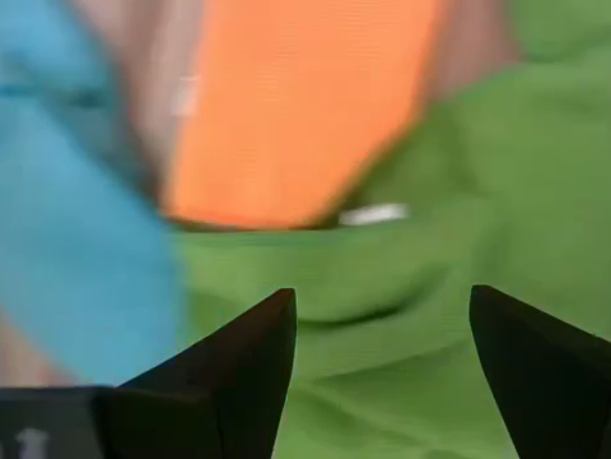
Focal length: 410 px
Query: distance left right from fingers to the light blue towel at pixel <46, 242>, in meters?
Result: 0.154 m to the left
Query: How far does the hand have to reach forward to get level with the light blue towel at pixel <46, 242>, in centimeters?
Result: 8.7 cm
